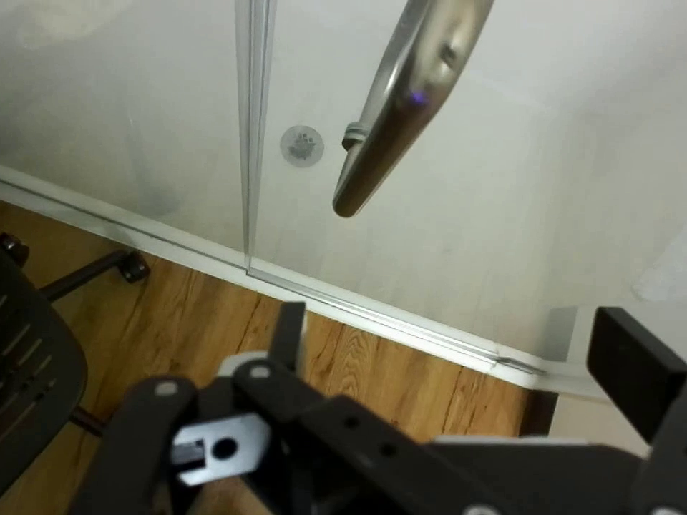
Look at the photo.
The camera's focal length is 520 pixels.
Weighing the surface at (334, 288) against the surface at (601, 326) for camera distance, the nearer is the surface at (601, 326).
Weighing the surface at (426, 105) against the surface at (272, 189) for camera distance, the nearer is the surface at (426, 105).
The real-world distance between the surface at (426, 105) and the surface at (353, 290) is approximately 1.1 m.
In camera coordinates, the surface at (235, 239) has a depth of 1.2 m.
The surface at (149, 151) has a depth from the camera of 1.2 m.
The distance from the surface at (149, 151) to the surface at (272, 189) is 0.3 m.
